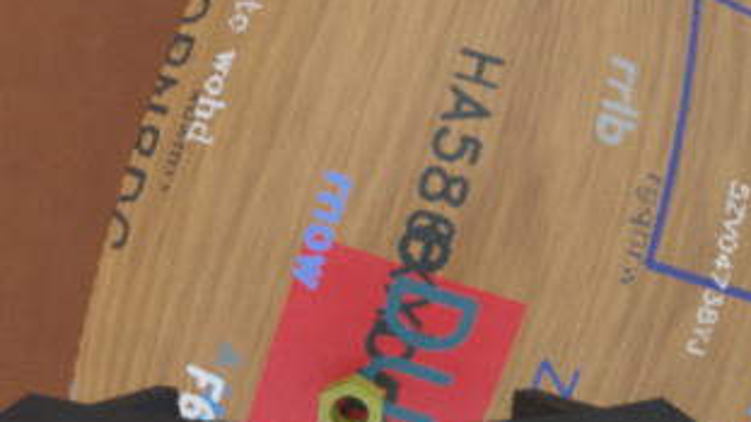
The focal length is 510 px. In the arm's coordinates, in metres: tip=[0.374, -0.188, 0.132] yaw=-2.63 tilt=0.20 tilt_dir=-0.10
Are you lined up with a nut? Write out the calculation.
Nut: pixel (358, 389)
Going straight down, the gripper lands at: (367, 370)
Gap right in the picture ~ -0.001 m
Gap up in the picture ~ -0.003 m
Picture right, in the arm's axes = (cos(yaw), sin(yaw)) = (cos(-2.63), sin(-2.63)) = (-0.872, -0.490)
Picture up, in the arm's axes = (-sin(yaw), cos(yaw)) = (0.490, -0.872)
Move = gap right * picture right + gap up * picture up = -0.001 * (-0.872, -0.490) + (-0.003) * (0.490, -0.872) = (-0.001, 0.003) m
Target = tip + move = (0.374, -0.188) + (-0.001, 0.003) = (0.373, -0.185) m
Distance to move = sqrt((-0.001)**2 + 0.003**2) = 0.003 m
Lined up (within 0.02 m)? 0.003 < 0.02, so yes
